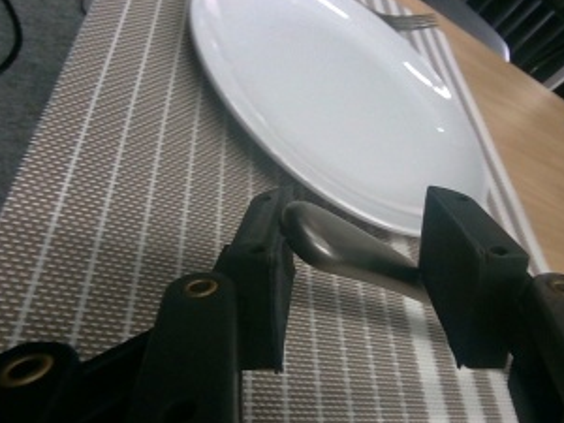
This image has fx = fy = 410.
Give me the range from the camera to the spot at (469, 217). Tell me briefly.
Estimated at 84 millimetres.
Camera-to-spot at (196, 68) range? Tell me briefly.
Depth: 199 millimetres.
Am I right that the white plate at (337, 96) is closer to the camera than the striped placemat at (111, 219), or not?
No
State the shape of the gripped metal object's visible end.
rounded
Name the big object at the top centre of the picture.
a white plate
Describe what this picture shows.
A black gripper holds a shiny metal object, possibly a utensil handle, over a striped placemat with a white plate on it, and a fork is partly visible beyond the plate.
